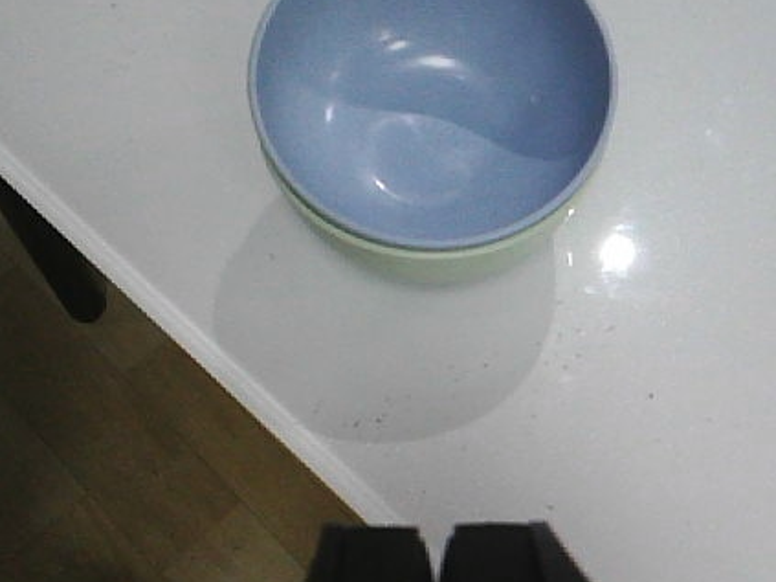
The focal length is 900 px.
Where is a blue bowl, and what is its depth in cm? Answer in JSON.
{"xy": [432, 67], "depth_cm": 38.6}
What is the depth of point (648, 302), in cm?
37.1
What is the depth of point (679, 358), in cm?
36.0
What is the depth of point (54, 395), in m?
1.223
